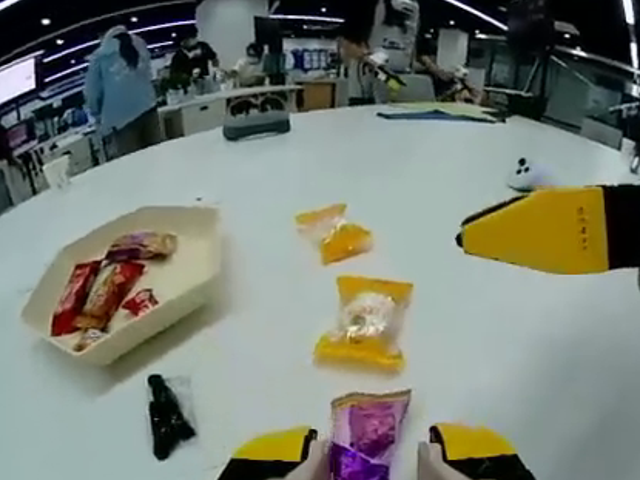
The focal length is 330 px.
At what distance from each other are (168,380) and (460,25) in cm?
608.0

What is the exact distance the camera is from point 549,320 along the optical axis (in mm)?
195

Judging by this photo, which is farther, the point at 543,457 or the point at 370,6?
the point at 370,6

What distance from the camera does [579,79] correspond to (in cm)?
356.8

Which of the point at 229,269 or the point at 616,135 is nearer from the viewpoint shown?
the point at 229,269

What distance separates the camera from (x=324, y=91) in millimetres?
4215

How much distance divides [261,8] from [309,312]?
6.01m

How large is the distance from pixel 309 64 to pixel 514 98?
437.9cm

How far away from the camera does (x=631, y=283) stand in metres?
0.22

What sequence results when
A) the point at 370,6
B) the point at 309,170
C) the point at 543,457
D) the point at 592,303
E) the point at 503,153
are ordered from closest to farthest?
the point at 543,457
the point at 592,303
the point at 309,170
the point at 503,153
the point at 370,6

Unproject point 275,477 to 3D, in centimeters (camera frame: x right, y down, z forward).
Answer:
(-1.5, 6.3, 7.1)

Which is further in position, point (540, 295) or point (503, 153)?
point (503, 153)

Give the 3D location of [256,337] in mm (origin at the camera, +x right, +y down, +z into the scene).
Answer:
(-43, 63, 206)

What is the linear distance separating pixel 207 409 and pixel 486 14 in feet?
20.12

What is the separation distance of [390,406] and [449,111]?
1263mm

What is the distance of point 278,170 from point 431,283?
1.107 ft

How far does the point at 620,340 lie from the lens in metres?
0.16

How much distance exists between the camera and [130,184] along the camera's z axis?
53.9 centimetres

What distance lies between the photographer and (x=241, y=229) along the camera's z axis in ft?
1.12

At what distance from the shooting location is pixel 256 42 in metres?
3.13

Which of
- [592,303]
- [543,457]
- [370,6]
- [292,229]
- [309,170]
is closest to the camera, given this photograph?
[543,457]

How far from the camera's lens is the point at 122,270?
0.832 ft

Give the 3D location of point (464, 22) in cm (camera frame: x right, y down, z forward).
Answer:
(224.7, -380.3, 423.7)
